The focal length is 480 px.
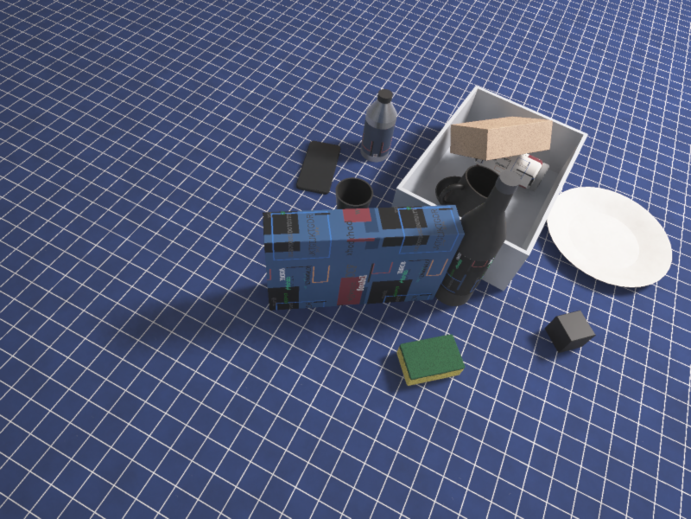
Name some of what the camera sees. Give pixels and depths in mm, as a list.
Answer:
- bottle (378,127): 1010 mm
- cube (569,331): 833 mm
- plate (610,237): 1023 mm
- box (500,137): 925 mm

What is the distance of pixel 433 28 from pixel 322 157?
0.65 meters

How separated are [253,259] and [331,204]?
205 millimetres

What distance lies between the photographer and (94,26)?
4.190 ft

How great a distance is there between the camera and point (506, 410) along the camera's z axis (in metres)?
0.80

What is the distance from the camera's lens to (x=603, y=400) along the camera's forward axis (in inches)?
32.38

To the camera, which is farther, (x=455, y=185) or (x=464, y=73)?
(x=464, y=73)

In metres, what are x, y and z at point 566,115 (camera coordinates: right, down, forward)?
(0.568, -0.370, 1.248)

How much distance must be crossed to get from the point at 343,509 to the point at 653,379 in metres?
0.59

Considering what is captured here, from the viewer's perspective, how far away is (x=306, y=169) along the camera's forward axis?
104.8 centimetres

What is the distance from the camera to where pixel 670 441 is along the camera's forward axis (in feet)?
2.60

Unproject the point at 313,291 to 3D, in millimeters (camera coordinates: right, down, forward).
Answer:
(-55, 53, 821)

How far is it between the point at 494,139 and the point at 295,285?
0.47 meters

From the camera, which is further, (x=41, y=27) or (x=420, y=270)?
(x=41, y=27)

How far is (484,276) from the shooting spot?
3.043ft

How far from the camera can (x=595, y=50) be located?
1433 millimetres

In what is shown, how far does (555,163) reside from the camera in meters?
1.11

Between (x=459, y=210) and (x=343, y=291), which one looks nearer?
(x=343, y=291)
